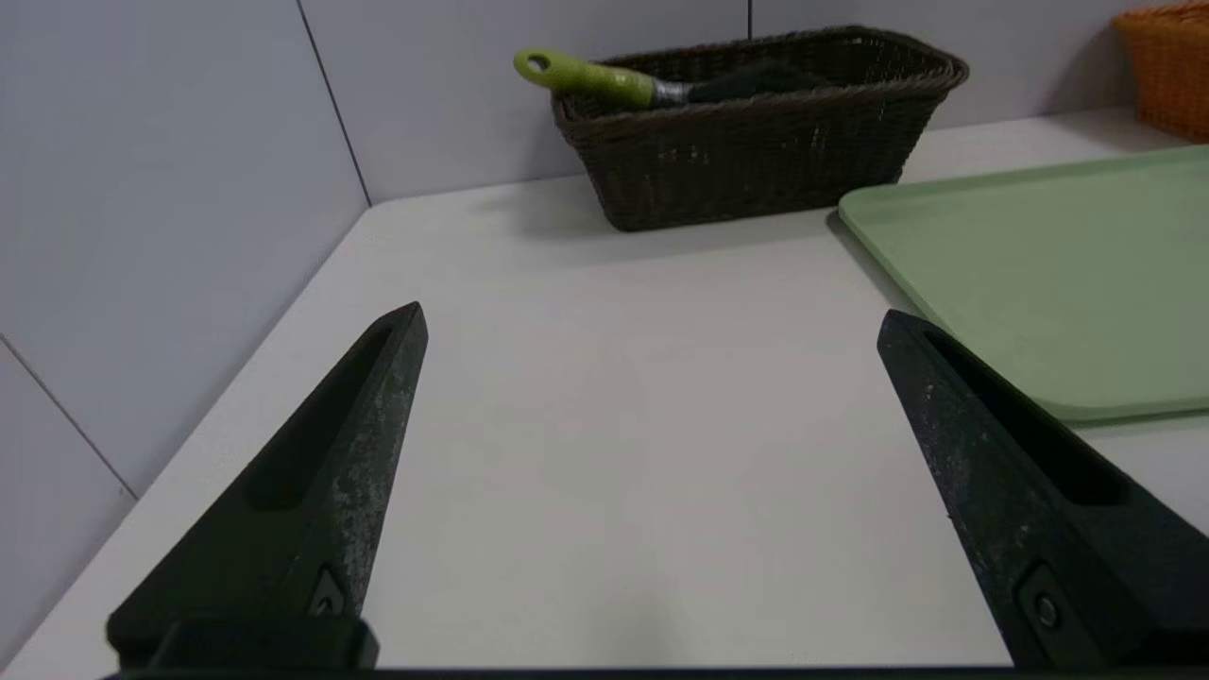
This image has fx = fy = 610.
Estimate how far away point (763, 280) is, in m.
0.406
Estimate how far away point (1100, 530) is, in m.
0.071
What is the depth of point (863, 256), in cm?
41.7
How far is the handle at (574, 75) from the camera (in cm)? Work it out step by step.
True size ≈ 12.1 cm
Edge pixels: (514, 60), (652, 96)
Apparent size = √((652 - 514)² + (96 - 60)²) = 143 px
Distance = focal length × true size / apparent size = 610 × 12.1 / 143 = 51.6 cm
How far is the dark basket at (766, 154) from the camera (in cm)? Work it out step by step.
True size ≈ 25.5 cm
Edge pixels: (577, 151), (940, 102)
Apparent size = √((940 - 577)² + (151 - 102)²) = 366 px
Distance = focal length × true size / apparent size = 610 × 25.5 / 366 = 42.5 cm
